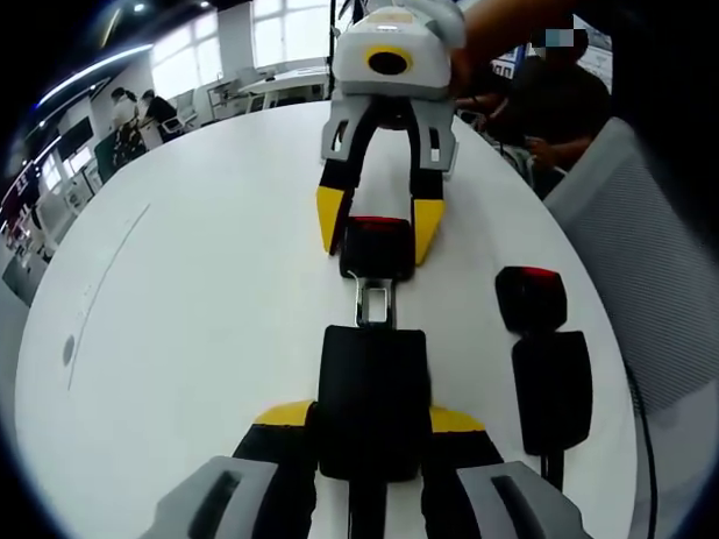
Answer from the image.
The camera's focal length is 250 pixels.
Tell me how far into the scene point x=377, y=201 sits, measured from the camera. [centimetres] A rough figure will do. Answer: 24cm.
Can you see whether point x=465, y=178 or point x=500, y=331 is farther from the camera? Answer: Point x=465, y=178.
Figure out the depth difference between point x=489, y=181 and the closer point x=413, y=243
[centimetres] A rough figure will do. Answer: 10cm.
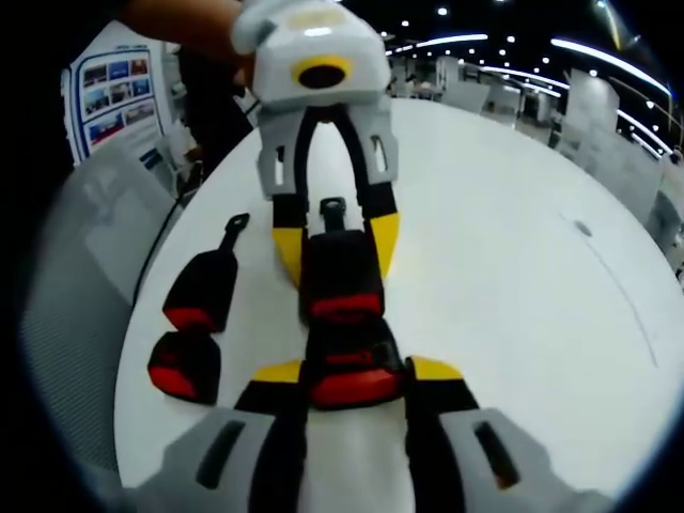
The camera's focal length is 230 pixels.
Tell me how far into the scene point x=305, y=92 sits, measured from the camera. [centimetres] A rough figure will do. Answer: 9cm.
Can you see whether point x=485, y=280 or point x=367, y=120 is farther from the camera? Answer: Point x=485, y=280.
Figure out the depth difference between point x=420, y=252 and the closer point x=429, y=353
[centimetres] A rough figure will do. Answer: 6cm.
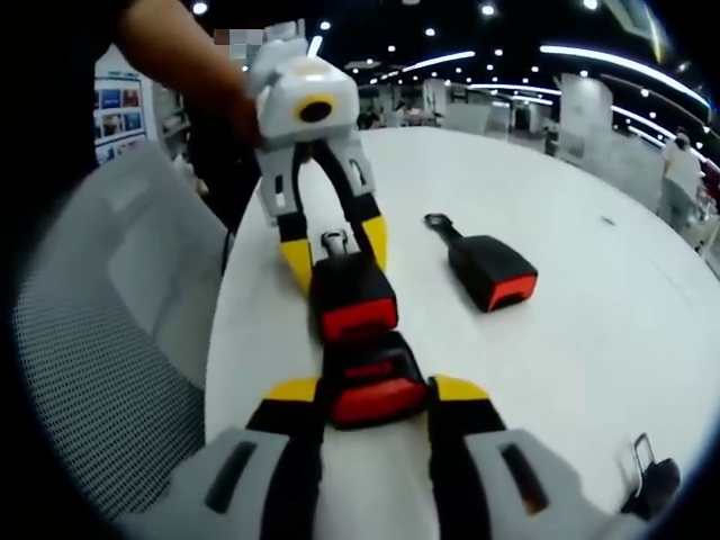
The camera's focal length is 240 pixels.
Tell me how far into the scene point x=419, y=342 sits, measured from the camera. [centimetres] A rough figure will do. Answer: 15cm.
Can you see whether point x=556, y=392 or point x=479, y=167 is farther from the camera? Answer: Point x=479, y=167.
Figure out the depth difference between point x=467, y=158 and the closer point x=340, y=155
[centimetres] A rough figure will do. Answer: 39cm.
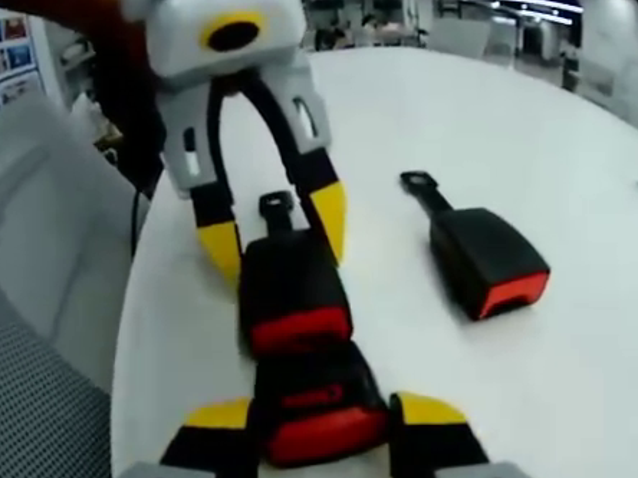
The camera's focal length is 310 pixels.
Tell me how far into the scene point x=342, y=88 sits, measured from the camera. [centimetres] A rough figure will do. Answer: 59cm.
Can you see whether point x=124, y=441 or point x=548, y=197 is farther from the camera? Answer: Point x=548, y=197.
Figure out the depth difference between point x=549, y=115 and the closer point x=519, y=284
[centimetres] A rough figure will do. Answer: 31cm.
